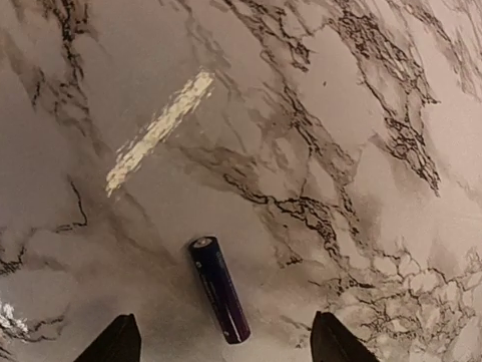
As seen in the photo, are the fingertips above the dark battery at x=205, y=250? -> No.
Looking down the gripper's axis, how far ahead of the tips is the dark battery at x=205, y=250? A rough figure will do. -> 3 cm from the fingertips.
